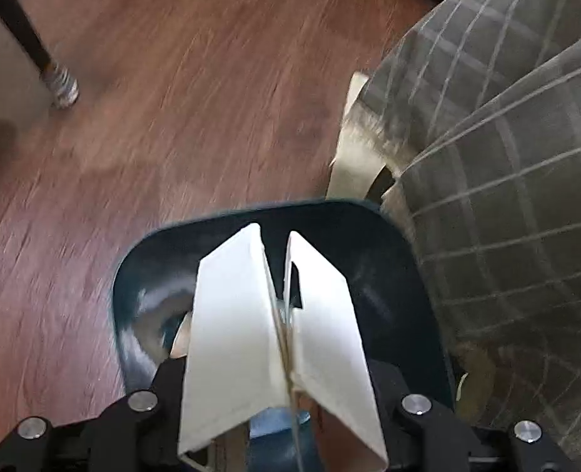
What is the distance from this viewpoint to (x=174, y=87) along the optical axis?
0.633 metres

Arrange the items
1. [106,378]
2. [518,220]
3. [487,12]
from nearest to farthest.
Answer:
[518,220] < [487,12] < [106,378]

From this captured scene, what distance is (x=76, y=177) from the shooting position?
0.533 metres

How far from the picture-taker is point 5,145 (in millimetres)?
517

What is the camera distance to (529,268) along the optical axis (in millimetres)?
178

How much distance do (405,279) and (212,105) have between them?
1.598ft

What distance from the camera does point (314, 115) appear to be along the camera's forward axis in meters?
0.678

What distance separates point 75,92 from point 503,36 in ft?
2.128

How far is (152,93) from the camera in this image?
0.618m

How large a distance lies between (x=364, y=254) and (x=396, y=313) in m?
0.059

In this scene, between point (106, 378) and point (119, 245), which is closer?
point (106, 378)

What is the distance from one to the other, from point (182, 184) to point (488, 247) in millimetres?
474

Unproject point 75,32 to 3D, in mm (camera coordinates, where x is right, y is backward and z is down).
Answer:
(-449, -634, -430)

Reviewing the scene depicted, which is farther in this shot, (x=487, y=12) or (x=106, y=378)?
(x=106, y=378)

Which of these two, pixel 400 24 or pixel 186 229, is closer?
pixel 186 229

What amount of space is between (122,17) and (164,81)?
232 mm

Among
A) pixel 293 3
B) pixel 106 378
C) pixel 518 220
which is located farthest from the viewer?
pixel 293 3

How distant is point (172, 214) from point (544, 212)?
1.624ft

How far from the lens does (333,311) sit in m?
0.092

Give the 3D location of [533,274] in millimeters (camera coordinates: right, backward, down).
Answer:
(131, -178, 21)

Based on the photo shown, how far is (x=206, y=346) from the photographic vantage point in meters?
0.080

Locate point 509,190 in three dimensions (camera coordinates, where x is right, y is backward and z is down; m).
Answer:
(0.113, -0.175, -0.023)

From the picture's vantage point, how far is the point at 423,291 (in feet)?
0.892
